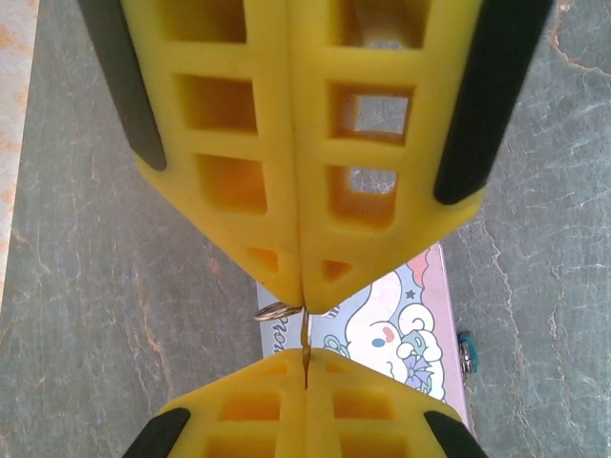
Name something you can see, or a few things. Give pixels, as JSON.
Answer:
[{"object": "thin brass key", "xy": [305, 336]}, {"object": "padlock", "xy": [465, 352]}, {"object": "small wire ring", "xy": [275, 309]}]

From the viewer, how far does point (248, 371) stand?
0.078m

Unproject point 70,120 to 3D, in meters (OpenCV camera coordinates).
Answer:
(-0.298, -0.141, 0.480)

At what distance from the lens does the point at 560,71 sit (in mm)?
270

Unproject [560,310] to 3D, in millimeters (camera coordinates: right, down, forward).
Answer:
(182, 57, 260)

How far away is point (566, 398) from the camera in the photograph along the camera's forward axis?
25.6cm

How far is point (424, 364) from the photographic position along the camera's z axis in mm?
223

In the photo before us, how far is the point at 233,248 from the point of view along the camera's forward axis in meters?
0.066

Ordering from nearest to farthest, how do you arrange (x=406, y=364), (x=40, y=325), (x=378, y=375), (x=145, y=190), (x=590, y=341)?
(x=378, y=375), (x=406, y=364), (x=590, y=341), (x=145, y=190), (x=40, y=325)

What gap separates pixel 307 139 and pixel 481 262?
27.2cm

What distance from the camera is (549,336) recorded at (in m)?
0.262

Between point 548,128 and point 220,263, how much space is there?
0.986ft

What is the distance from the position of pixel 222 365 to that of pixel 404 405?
32.9 centimetres

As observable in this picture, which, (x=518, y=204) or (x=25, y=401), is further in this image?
(x=25, y=401)

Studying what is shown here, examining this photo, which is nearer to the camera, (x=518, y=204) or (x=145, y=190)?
(x=518, y=204)

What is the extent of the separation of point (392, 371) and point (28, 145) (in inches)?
21.80

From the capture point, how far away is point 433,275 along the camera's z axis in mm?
225

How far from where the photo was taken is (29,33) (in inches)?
20.97
